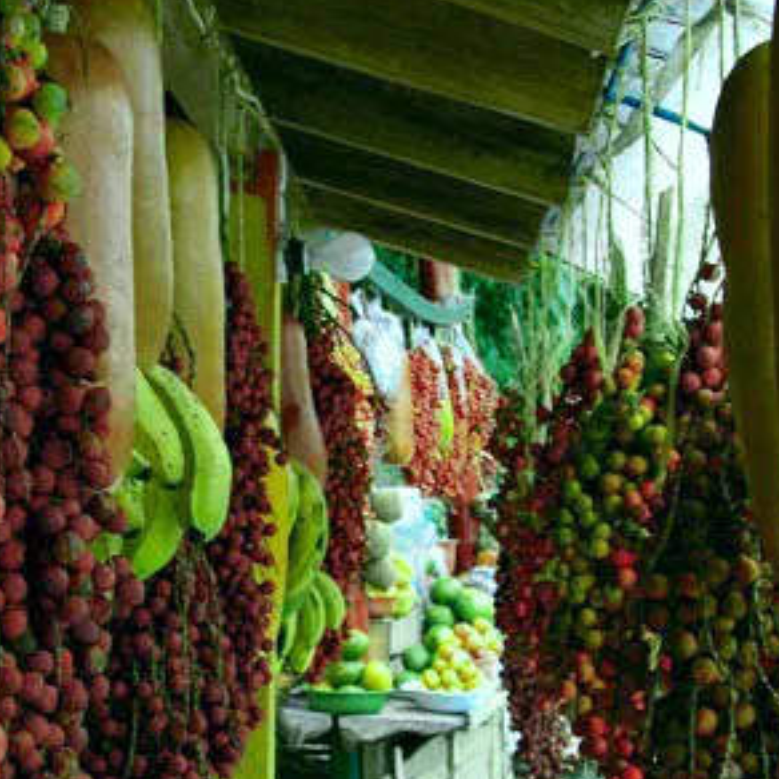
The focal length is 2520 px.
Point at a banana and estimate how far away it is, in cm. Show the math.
Pixel: (198, 452)
Endpoints: (164, 366), (222, 526)
Size in pixels = sqrt((222 - 164)**2 + (526 - 366)**2) = 170 px
Physical size ~ 15.3 cm
Distance from the camera = focal length * physical size / size in pixels = 2520 * 15.3 / 170 = 226.8 cm
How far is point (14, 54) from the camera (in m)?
1.625
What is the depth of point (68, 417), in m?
1.779
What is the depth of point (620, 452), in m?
2.727
